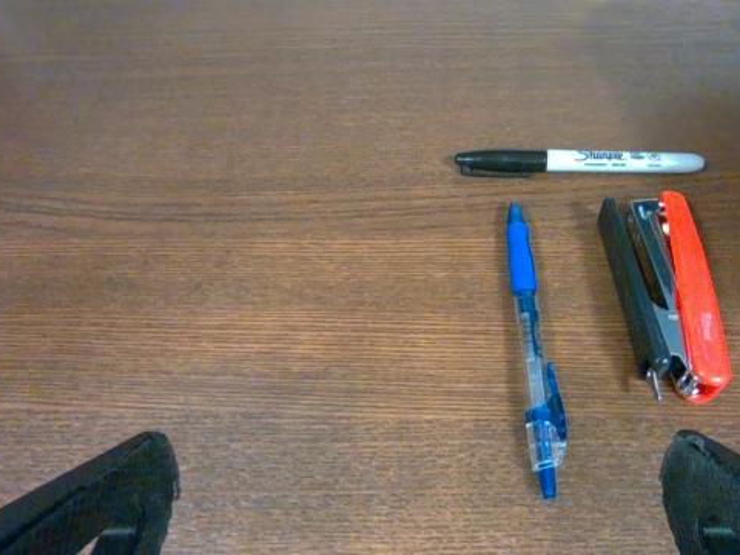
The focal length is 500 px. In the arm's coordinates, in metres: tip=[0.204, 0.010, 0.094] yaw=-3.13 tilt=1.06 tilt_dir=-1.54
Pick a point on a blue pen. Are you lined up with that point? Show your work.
Blue pen: at (544, 413)
Going straight down, the gripper lands at: (435, 536)
Gap right in the picture ≈ 0.045 m
Gap up in the picture ≈ 0.043 m
Picture right, in the arm's axes = (cos(yaw), sin(yaw)) = (cos(-3.13), sin(-3.13)) = (-1.000, -0.012)
Picture up, in the arm's axes = (-sin(yaw), cos(yaw)) = (0.012, -1.000)
Move = gap right × picture right + gap up × picture up = 0.045 × (-1.000, -0.012) + 0.043 × (0.012, -1.000) = (-0.044, -0.044) m
New position = tip + move = (0.204, 0.010) + (-0.044, -0.044) = (0.160, -0.034) m
Length of the move = √((-0.044)² + (-0.044)²) = 0.062 m
Lined up (within 0.02 m)? 0.062 ≥ 0.02, so no
